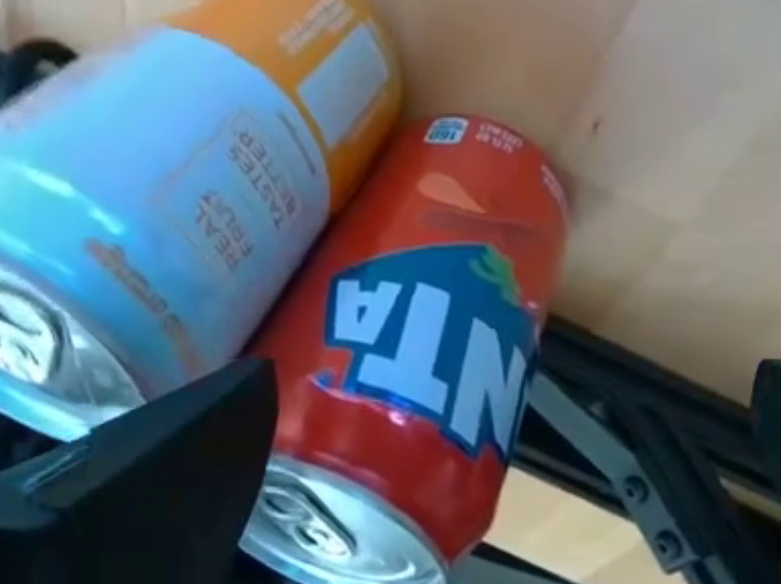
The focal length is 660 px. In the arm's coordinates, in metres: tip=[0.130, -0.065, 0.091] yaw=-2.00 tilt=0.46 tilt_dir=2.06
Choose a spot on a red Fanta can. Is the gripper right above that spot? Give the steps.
Red Fanta can: at (424, 361)
Going straight down, the gripper lands at: (579, 105)
Offset right in the picture ≈ -0.018 m
Offset up in the picture ≈ -0.015 m
Picture right, in the arm's axes = (cos(yaw), sin(yaw)) = (cos(-2.00), sin(-2.00)) = (-0.416, -0.909)
Picture up, in the arm's axes = (-sin(yaw), cos(yaw)) = (0.909, -0.416)
Move = offset right × picture right + offset up × picture up = -0.018 × (-0.416, -0.909) + (-0.015) × (0.909, -0.416) = (-0.006, 0.023) m
Target = tip + move = (0.130, -0.065) + (-0.006, 0.023) = (0.124, -0.042) m
Distance to move = √((-0.006)² + 0.023²) = 0.024 m
Lined up (within 0.02 m)? 0.024 ≥ 0.02, so no
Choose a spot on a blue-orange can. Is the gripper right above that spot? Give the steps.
Blue-orange can: at (155, 179)
Going straight down, the gripper lands at: (579, 105)
Offset right in the picture ≈ -0.066 m
Offset up in the picture ≈ 0.024 m (measured parallel to the ground, though from here the point appears below the landing spot)
Picture right, in the arm's axes = (cos(yaw), sin(yaw)) = (cos(-2.00), sin(-2.00)) = (-0.416, -0.909)
Picture up, in the arm's axes = (-sin(yaw), cos(yaw)) = (0.909, -0.416)
Move = offset right × picture right + offset up × picture up = -0.066 × (-0.416, -0.909) + 0.024 × (0.909, -0.416) = (0.049, 0.050) m
Target = tip + move = (0.130, -0.065) + (0.049, 0.050) = (0.179, -0.015) m
Distance to move = √(0.049² + 0.050²) = 0.070 m
Lined up (within 0.02 m)? 0.070 ≥ 0.02, so no
